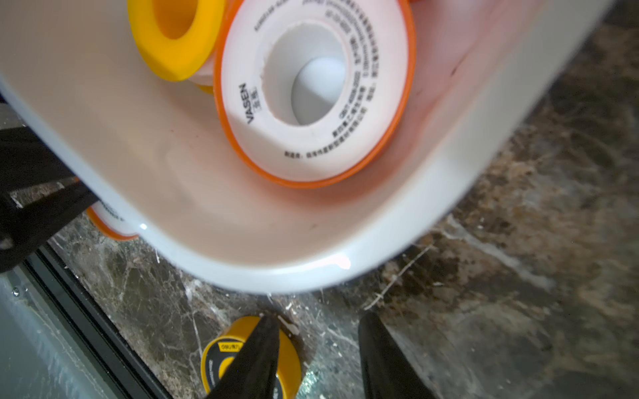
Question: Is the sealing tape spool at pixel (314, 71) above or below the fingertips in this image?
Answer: In the image, the sealing tape spool at pixel (314, 71) is above the fingertips.

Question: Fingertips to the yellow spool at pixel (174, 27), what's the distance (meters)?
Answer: 0.136 m away.

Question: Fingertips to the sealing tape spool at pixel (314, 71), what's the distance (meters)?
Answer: 0.102 m away.

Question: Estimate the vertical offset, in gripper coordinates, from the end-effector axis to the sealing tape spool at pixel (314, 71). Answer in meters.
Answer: The gripper should go 0.090 m up.

